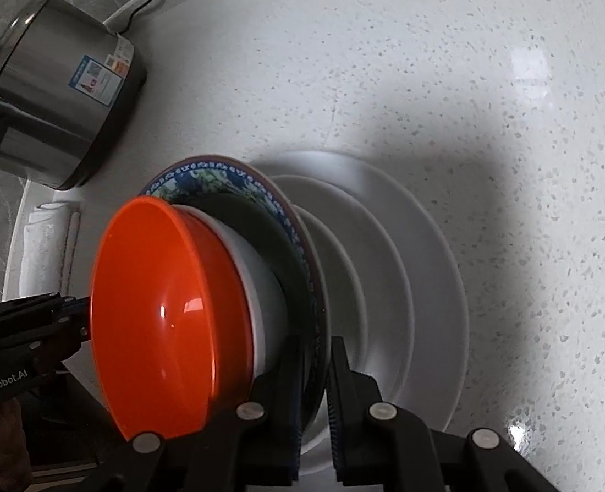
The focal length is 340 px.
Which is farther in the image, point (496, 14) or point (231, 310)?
point (496, 14)

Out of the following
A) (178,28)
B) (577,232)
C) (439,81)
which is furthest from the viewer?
(178,28)

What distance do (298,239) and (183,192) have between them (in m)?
0.074

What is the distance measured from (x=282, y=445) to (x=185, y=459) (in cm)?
2.4

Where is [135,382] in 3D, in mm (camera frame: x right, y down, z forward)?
(-89, 72, 151)

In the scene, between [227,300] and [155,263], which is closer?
[227,300]

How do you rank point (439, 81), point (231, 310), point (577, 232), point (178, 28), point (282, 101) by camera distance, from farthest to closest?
point (178, 28) > point (282, 101) > point (439, 81) > point (577, 232) > point (231, 310)

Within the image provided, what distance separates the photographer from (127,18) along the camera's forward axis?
0.429 meters

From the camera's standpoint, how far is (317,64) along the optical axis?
247mm

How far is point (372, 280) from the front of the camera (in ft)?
0.564

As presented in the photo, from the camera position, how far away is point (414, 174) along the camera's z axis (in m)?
0.199

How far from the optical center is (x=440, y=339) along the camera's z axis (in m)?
0.153

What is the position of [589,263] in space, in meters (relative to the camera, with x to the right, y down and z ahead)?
(0.161, 0.009, 0.137)

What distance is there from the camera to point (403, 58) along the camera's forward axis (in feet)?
0.686

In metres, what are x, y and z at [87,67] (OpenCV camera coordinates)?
(-0.252, -0.210, 0.290)

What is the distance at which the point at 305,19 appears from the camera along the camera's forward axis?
25.7cm

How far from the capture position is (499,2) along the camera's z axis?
6.61 inches

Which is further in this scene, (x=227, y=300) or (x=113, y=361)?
(x=113, y=361)

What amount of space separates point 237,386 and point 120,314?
0.101 metres

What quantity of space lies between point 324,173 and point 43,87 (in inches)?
13.14

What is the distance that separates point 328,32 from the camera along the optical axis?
0.802 ft

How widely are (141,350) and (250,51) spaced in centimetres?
28.1

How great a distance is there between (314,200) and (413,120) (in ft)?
0.289
